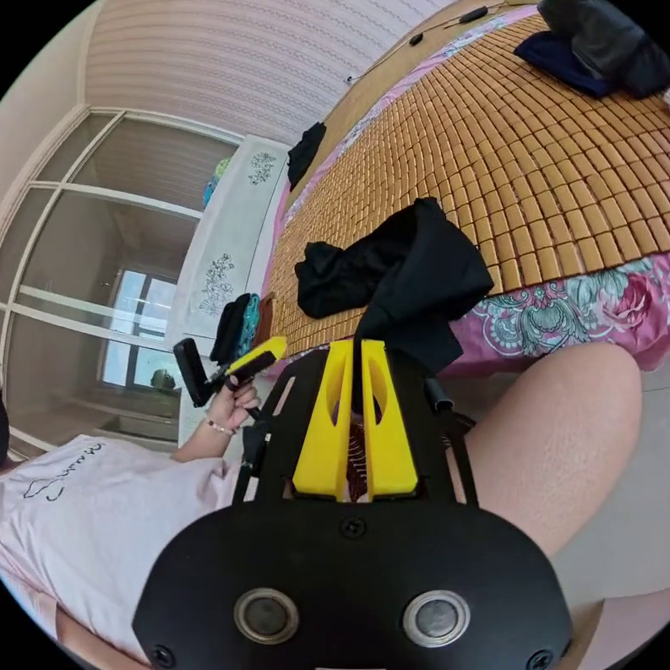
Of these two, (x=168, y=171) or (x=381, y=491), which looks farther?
(x=168, y=171)

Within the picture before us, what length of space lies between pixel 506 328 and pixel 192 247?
167.9 cm

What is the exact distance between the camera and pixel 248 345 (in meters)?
0.99

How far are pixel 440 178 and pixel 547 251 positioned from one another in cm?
25.2

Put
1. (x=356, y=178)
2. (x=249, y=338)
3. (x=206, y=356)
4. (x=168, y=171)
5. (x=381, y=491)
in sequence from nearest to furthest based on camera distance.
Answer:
1. (x=381, y=491)
2. (x=356, y=178)
3. (x=249, y=338)
4. (x=206, y=356)
5. (x=168, y=171)

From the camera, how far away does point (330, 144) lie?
1058mm

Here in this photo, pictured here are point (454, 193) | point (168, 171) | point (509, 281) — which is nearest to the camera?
point (509, 281)

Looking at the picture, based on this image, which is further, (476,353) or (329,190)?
(329,190)

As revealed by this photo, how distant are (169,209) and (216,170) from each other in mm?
620

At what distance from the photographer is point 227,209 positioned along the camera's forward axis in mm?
1458

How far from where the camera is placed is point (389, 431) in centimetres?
7.2

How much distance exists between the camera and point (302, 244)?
94.2cm

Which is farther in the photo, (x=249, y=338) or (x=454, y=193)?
(x=249, y=338)

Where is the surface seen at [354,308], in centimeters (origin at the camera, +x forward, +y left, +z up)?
(50.3, -4.1, 5.6)

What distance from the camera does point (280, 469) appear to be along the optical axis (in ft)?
0.20

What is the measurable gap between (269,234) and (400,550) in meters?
1.75

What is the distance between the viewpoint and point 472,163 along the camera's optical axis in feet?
0.96

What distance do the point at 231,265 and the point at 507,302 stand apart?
5.032 ft

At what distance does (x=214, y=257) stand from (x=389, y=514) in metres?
1.65

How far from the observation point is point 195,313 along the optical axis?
1.31 meters

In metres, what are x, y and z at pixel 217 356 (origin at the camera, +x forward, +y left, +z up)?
(0.963, 0.508, -0.088)

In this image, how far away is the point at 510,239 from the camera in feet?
0.77

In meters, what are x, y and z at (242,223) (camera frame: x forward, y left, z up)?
(1.490, 0.644, 0.765)
